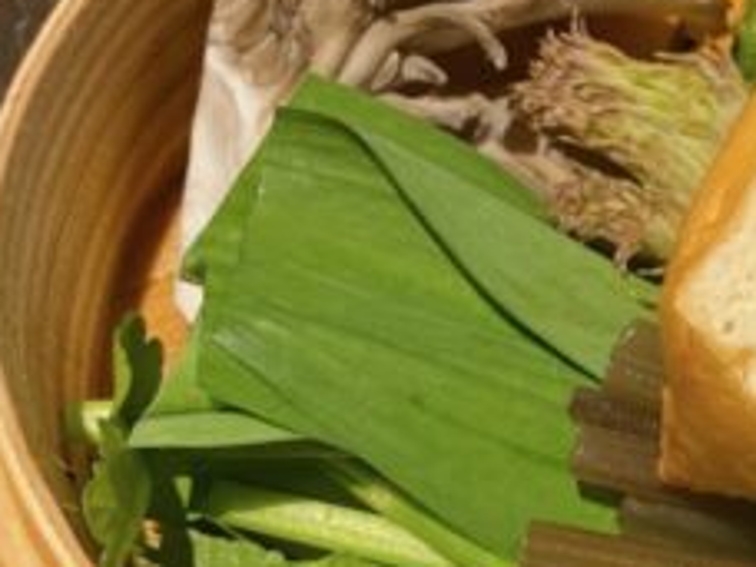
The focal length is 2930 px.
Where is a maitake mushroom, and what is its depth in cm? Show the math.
Pixel: (402, 44)
Edge pixels: (210, 44), (714, 31)
Span in the image = sqrt((714 - 210)^2 + (44 - 31)^2) = 504 px
Real span ≈ 6.7 cm
Distance from the camera = focal length * real span / span in the image = 2930 * 6.7 / 504 = 39.0 cm
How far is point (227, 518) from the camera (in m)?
0.373
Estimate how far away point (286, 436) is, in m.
0.361
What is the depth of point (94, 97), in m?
0.392
